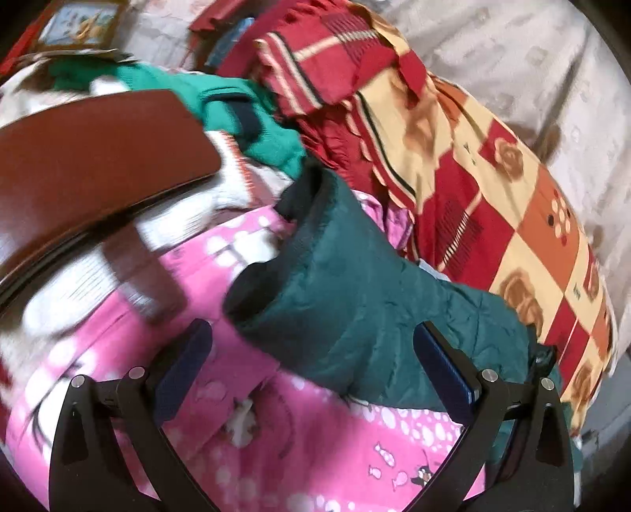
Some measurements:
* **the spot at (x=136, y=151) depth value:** 8.5 centimeters
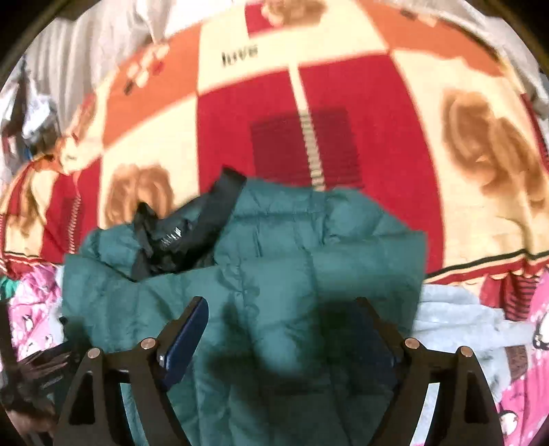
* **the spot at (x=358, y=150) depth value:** 19.6 centimeters
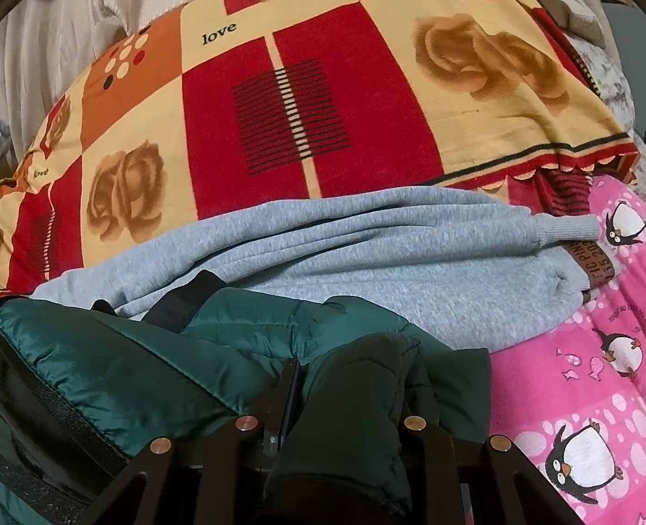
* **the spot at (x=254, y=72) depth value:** 29.8 centimeters
